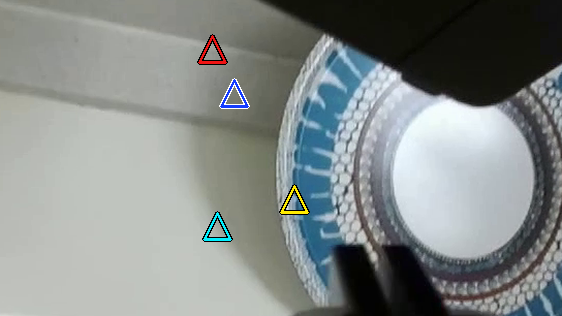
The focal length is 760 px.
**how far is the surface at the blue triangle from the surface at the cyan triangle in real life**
167 mm

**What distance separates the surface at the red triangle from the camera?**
889 mm

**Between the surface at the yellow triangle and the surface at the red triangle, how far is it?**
236 mm

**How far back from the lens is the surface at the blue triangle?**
872 mm

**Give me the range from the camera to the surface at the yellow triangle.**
753 mm

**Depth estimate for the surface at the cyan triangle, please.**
792 mm

